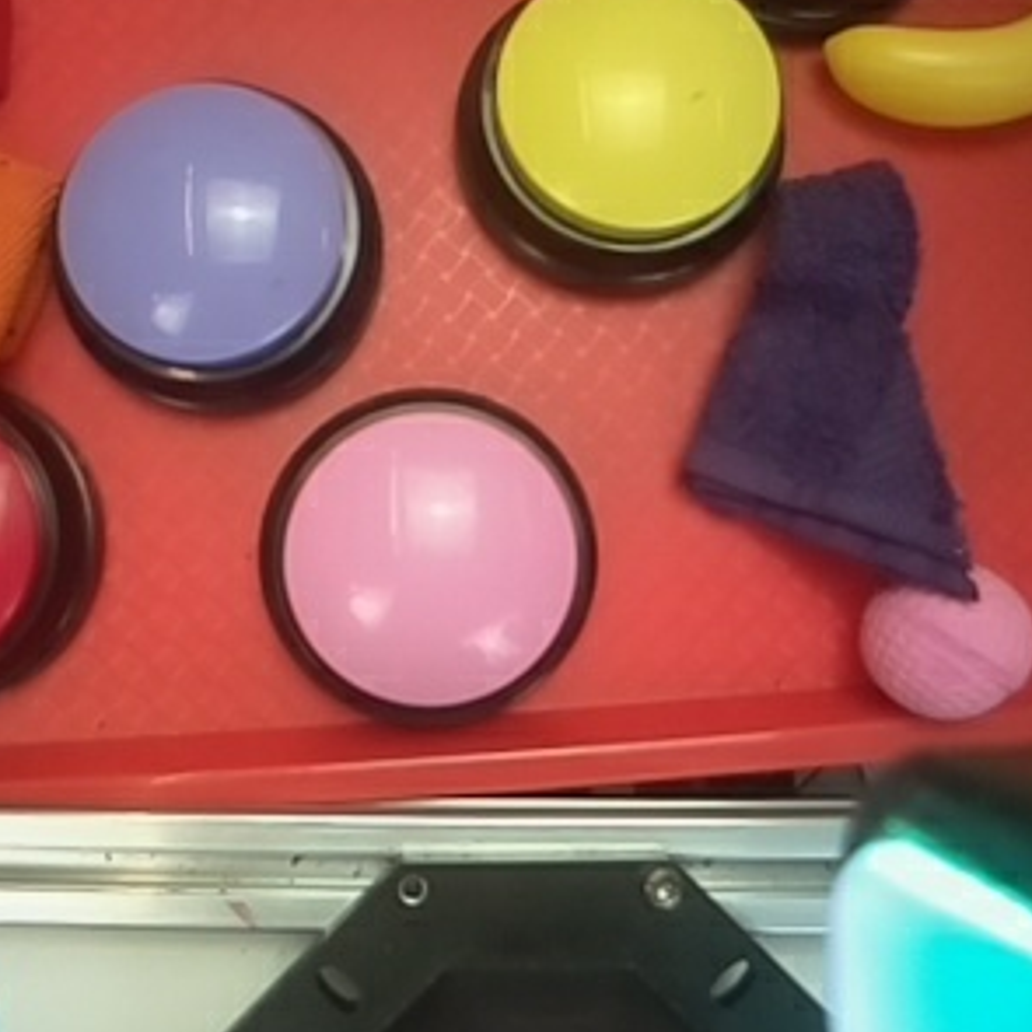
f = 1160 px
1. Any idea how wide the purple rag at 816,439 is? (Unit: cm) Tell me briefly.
Probably around 5.3 cm.
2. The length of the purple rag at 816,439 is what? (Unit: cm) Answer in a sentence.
It measures roughly 9.1 cm.
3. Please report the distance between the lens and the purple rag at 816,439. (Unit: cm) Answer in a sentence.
I'd say 29.1 cm.
